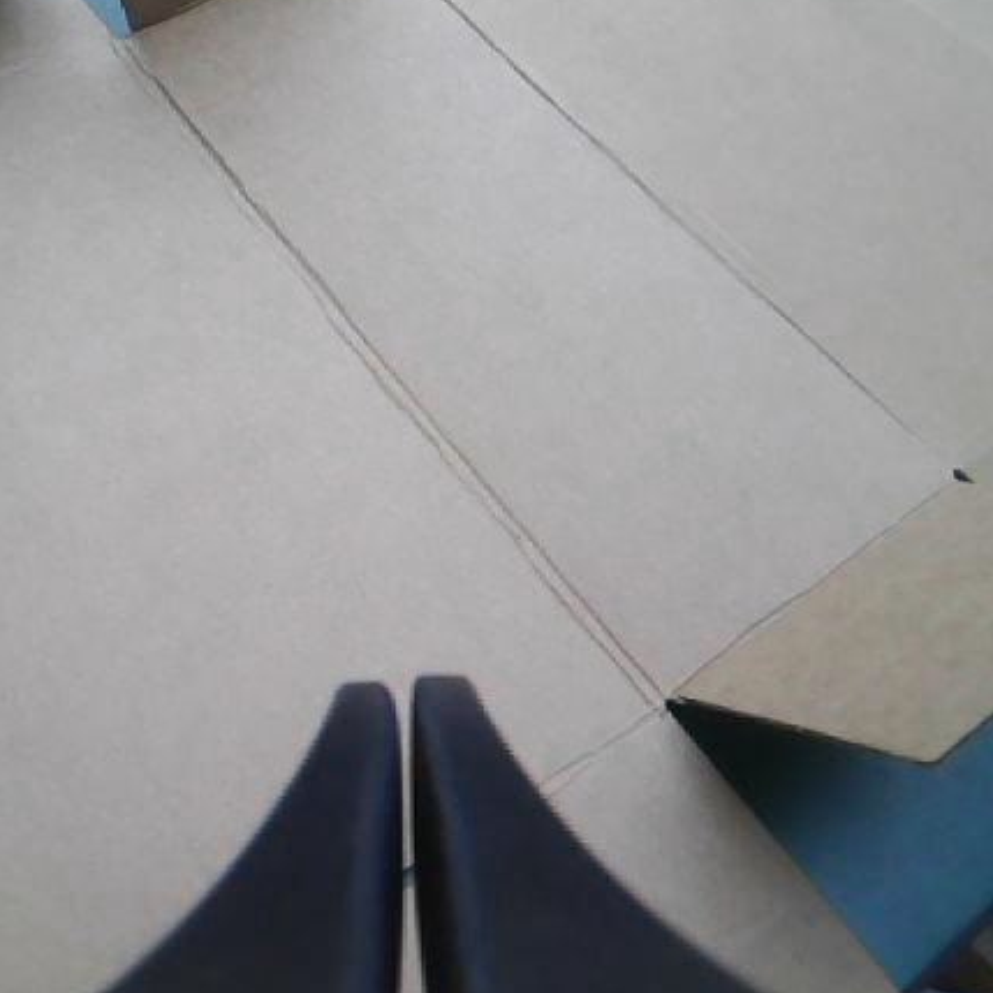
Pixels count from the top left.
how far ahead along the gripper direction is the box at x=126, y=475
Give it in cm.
19.8

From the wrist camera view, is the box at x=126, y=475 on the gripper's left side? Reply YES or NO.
YES

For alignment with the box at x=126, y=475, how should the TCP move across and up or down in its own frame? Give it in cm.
7.5 left, 4.4 down

